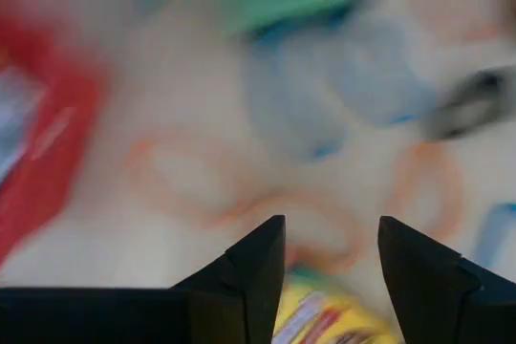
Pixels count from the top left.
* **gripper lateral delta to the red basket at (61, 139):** 0.142 m to the left
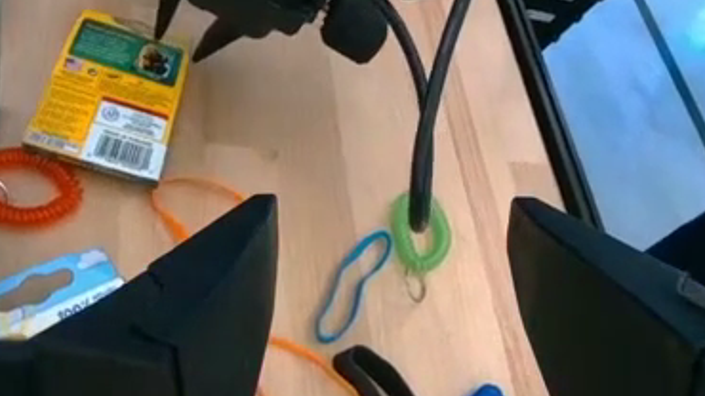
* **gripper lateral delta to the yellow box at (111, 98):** 0.133 m to the left
